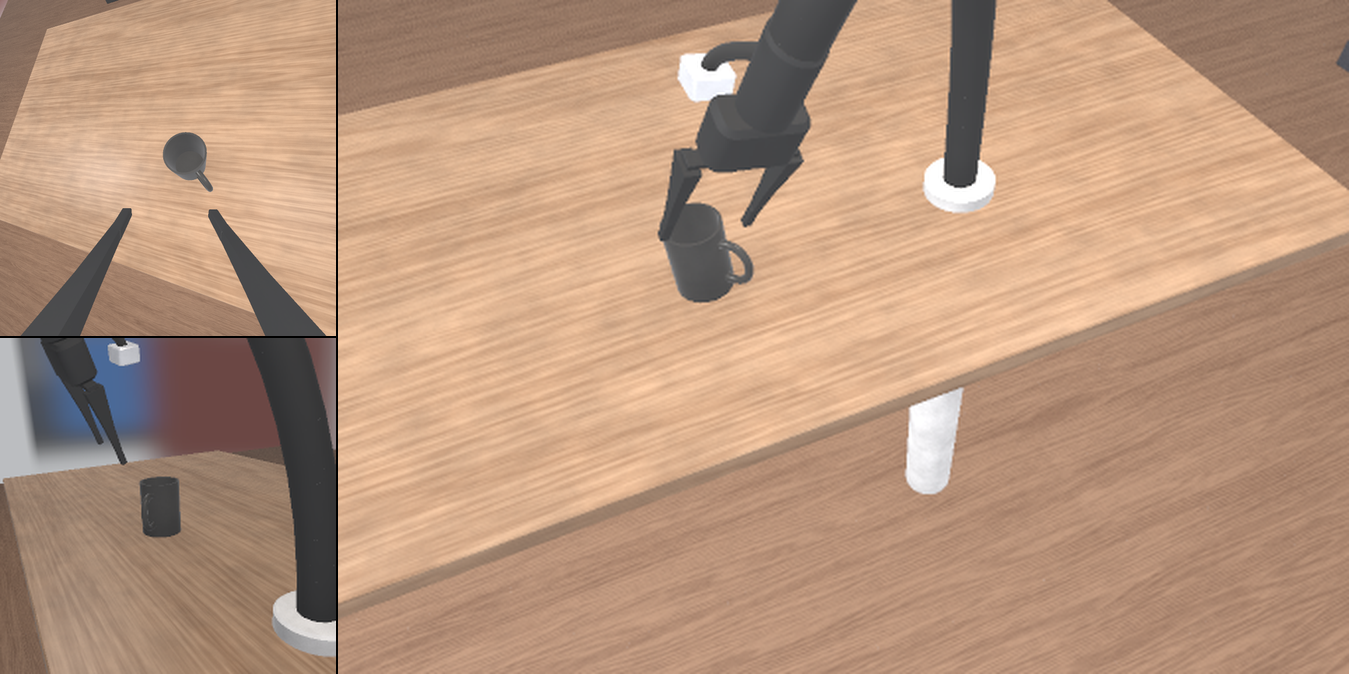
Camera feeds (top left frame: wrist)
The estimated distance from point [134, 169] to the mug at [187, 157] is 13.3cm.
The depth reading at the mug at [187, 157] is 28.3cm.
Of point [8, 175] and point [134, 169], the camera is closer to point [134, 169].
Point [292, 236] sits 21.5cm from the camera.
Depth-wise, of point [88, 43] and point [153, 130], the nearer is point [153, 130].
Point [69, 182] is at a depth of 36.4cm.
